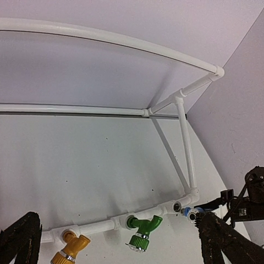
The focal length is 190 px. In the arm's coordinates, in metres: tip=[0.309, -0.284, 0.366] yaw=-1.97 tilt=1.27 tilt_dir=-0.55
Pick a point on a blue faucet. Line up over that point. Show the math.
Blue faucet: at (191, 211)
Where the gripper would land: (59, 255)
Gap right in the picture: about 0.268 m
Gap up in the picture: about 0.103 m
Picture right, in the arm's axes = (cos(yaw), sin(yaw)) = (cos(-1.97), sin(-1.97)) = (-0.389, -0.921)
Picture up, in the arm's axes = (-sin(yaw), cos(yaw)) = (0.921, -0.389)
Move = gap right * picture right + gap up * picture up = 0.268 * (-0.389, -0.921) + 0.103 * (0.921, -0.389) = (-0.009, -0.287) m
Target = tip + move = (0.309, -0.284) + (-0.009, -0.287) = (0.300, -0.571) m
Distance to move = sqrt((-0.009)^2 + (-0.287)^2) = 0.287 m
Lined up already (within 0.02 m)? 0.287 >= 0.02, so no
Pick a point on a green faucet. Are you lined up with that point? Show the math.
Green faucet: at (143, 233)
Where the gripper would land: (59, 255)
Gap right in the picture: about 0.157 m
Gap up in the picture: about 0.058 m
Picture right, in the arm's axes = (cos(yaw), sin(yaw)) = (cos(-1.97), sin(-1.97)) = (-0.389, -0.921)
Picture up, in the arm's axes = (-sin(yaw), cos(yaw)) = (0.921, -0.389)
Move = gap right * picture right + gap up * picture up = 0.157 * (-0.389, -0.921) + 0.058 * (0.921, -0.389) = (-0.008, -0.167) m
Target = tip + move = (0.309, -0.284) + (-0.008, -0.167) = (0.301, -0.451) m
Distance to move = sqrt((-0.008)^2 + (-0.167)^2) = 0.167 m
Lined up (within 0.02 m)? 0.167 >= 0.02, so no
